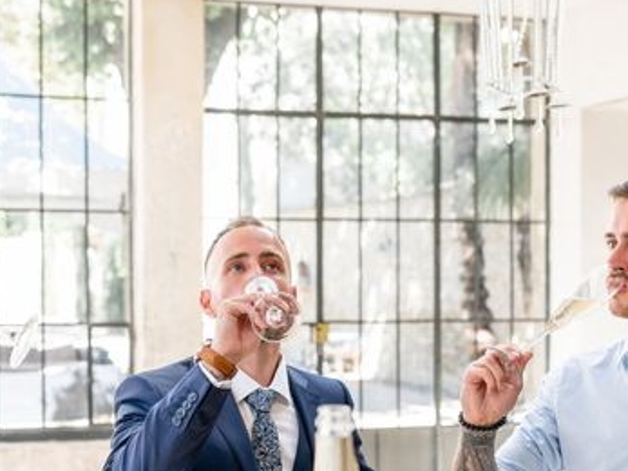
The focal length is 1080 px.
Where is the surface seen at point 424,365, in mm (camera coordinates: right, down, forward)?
(740, 871, 7296)

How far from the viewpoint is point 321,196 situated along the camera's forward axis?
7119 mm

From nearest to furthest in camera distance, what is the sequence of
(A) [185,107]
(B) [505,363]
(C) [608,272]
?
1. (B) [505,363]
2. (C) [608,272]
3. (A) [185,107]

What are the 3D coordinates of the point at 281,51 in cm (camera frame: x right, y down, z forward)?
(-21, -118, 705)

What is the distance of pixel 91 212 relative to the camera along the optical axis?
21.7ft

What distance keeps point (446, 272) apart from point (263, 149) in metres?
1.50

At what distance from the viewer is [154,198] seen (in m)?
6.38

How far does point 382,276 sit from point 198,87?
1.78 m

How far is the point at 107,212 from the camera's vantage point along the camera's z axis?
6.63 meters

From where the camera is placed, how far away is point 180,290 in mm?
6391

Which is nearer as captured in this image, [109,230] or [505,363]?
[505,363]

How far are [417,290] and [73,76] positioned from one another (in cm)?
264

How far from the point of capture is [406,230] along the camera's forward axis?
731cm

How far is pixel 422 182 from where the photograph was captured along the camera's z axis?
7361 mm

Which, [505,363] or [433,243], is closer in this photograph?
[505,363]

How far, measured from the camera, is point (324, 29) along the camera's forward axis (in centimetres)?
713

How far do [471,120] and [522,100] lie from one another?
565 cm

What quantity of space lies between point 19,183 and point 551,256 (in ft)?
11.9

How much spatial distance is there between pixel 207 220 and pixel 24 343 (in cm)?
514

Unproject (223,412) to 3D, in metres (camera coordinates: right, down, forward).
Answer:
(-0.15, 0.30, 1.83)

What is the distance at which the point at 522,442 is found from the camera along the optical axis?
2165 millimetres

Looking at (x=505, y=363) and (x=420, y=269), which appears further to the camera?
(x=420, y=269)

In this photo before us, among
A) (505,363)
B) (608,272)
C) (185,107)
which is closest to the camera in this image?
(505,363)
